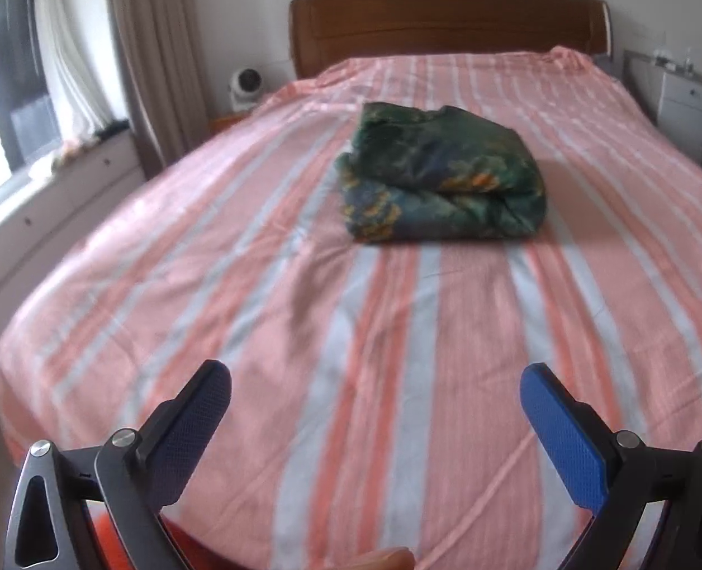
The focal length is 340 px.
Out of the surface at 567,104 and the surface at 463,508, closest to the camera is the surface at 463,508.
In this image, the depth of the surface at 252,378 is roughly 27 centimeters.
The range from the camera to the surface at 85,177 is 140 centimeters.
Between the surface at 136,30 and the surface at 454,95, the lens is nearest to the surface at 454,95.
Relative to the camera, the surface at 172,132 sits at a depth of 176 centimeters.
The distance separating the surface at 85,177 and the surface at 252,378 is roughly 190 centimeters.
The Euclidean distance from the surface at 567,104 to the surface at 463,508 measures 113 centimeters.
